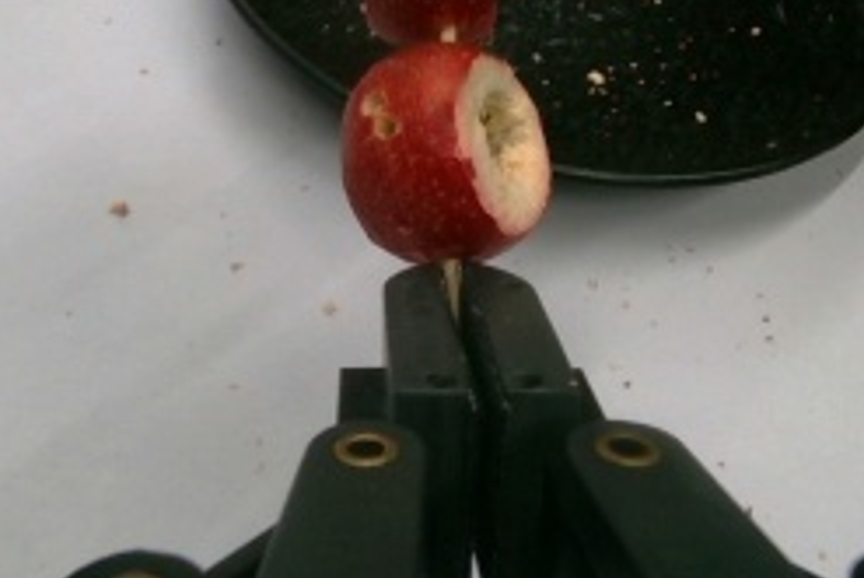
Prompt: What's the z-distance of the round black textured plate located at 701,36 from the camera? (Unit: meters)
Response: Roughly 0.222 m from the viewpoint.

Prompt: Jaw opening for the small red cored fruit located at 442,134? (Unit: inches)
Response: I'd say 0.9 in.

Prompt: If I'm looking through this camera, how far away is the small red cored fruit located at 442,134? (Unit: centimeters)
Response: I'd say 8.1 cm.

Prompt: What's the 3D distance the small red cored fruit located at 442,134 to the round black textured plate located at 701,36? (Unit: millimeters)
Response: The distance is about 176 mm.

